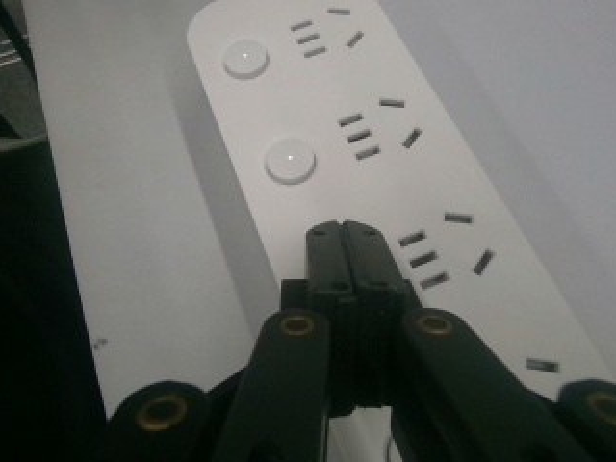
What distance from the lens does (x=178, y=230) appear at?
15.3 cm

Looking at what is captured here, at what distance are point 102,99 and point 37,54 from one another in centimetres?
4.5

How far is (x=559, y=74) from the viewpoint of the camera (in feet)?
0.56

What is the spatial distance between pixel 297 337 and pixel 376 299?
1.7cm

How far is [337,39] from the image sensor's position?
0.14 metres

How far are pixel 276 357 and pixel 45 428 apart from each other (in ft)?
0.49

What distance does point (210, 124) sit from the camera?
0.17 meters

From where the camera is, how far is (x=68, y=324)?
0.19 meters

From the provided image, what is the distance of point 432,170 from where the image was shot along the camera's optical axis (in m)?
0.12

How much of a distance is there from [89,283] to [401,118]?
12.1 cm

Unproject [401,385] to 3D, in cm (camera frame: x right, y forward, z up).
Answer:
(1.6, 7.2, -2.6)

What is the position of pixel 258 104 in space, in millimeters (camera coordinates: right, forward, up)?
(-16, 134, 40)

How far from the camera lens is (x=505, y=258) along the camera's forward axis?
11.3cm

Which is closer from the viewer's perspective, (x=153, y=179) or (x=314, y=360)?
(x=314, y=360)

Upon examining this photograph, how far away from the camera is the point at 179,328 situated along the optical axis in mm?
140

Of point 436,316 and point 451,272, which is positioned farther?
point 451,272

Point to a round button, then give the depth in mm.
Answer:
(289, 160), 124 mm

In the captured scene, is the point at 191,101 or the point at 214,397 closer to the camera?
the point at 214,397
